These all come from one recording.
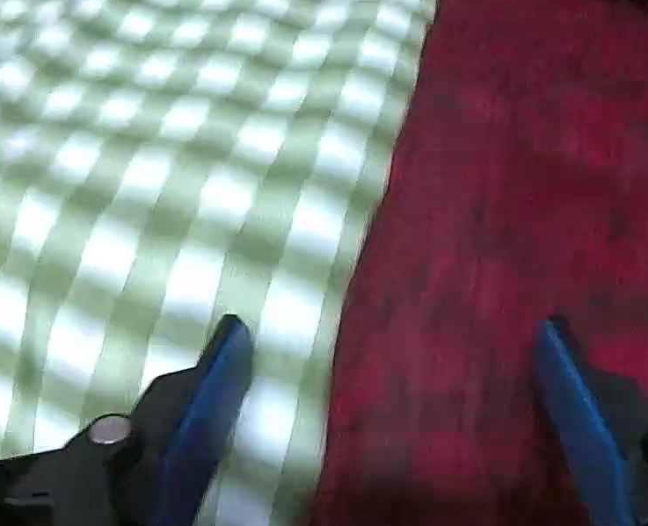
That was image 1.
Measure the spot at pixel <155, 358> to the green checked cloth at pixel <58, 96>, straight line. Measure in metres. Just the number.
0.114
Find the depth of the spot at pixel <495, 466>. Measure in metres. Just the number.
0.115
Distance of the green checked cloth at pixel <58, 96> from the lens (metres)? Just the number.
0.182
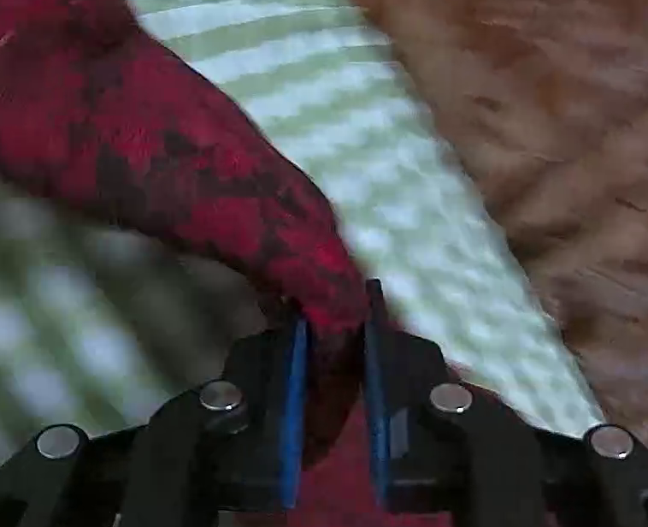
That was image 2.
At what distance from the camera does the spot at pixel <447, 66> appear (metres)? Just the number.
0.298
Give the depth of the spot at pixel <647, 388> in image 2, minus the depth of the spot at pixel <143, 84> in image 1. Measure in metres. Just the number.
0.148
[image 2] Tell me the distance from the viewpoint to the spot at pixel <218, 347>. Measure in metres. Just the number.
0.194
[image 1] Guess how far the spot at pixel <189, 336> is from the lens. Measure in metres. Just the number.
0.137
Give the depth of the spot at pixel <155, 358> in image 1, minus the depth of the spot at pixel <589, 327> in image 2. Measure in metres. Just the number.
-0.202
